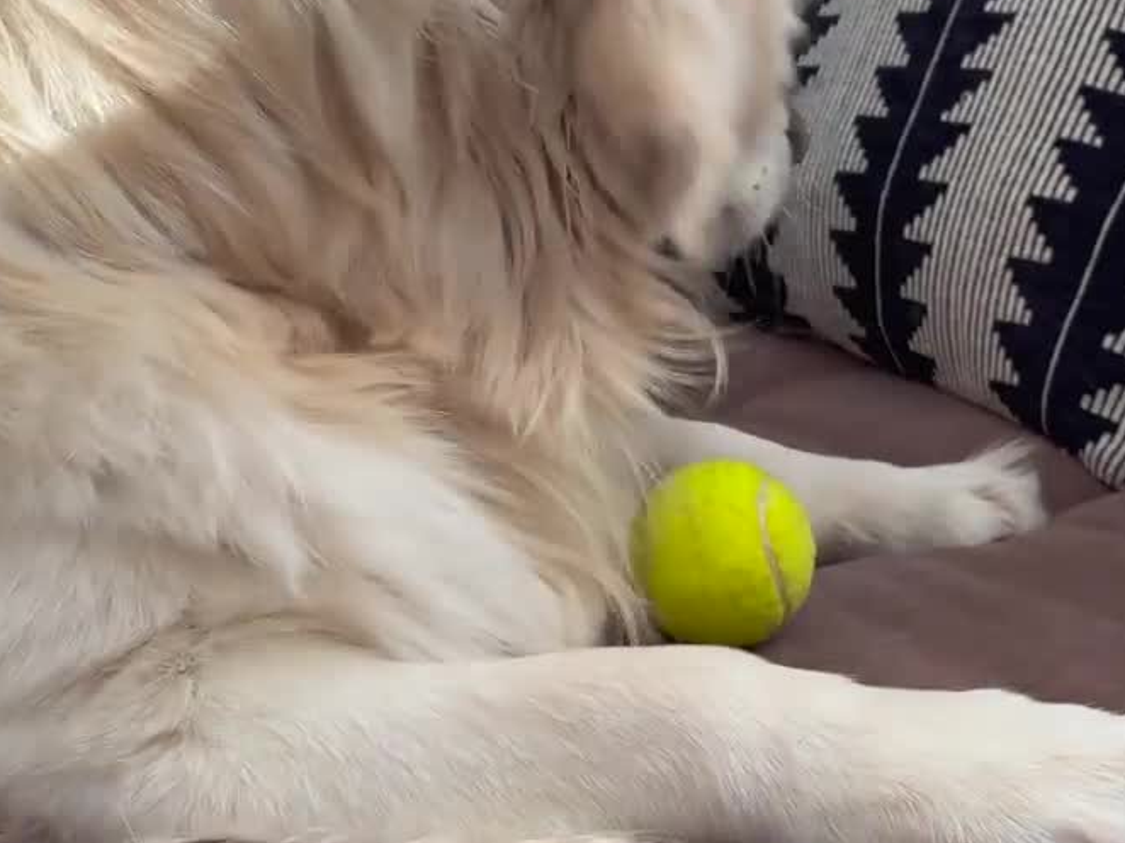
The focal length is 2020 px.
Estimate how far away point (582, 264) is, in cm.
70.6
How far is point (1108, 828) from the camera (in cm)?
56.2
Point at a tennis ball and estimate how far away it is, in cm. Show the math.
Location: (723, 554)
Endpoints: (707, 461), (741, 644)
Size in pixels = √((741 − 707)² + (644 − 461)²) = 186 px
Actual size ≈ 6.7 cm
Distance from the camera = focal length × actual size ÷ size in pixels = 2020 × 6.7 ÷ 186 = 72.8 cm
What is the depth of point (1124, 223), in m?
0.856
